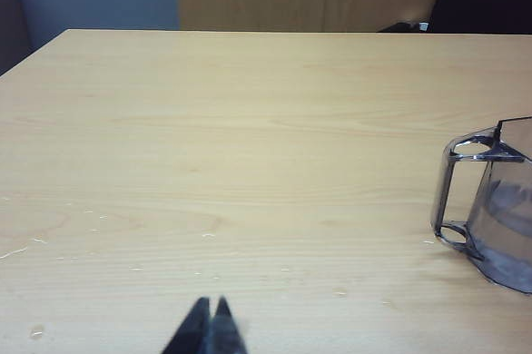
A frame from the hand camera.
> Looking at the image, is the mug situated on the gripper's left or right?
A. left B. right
B
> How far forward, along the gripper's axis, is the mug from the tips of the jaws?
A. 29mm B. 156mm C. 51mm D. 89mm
B
